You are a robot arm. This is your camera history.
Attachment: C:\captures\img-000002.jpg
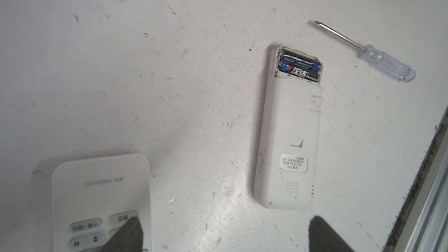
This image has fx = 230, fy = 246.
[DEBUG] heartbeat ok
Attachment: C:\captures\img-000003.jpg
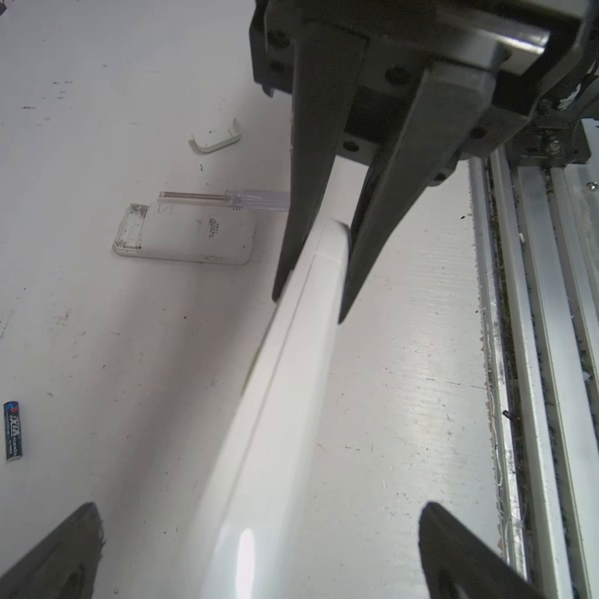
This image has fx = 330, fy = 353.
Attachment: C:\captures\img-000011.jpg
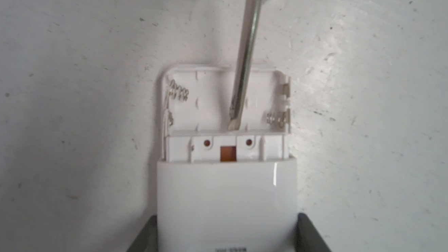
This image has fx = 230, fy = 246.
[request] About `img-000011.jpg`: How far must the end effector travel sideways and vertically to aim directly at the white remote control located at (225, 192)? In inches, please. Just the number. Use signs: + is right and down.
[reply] (0.1, -0.8)
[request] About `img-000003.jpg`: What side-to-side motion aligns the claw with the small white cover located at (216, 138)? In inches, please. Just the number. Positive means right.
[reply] -1.5
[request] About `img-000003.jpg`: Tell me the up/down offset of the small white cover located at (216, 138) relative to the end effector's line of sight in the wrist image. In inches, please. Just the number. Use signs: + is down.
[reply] -3.8
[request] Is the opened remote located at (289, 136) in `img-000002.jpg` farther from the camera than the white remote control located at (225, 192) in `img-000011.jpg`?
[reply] Yep.
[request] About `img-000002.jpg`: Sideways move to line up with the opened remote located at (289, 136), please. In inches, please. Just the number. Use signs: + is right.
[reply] 2.3
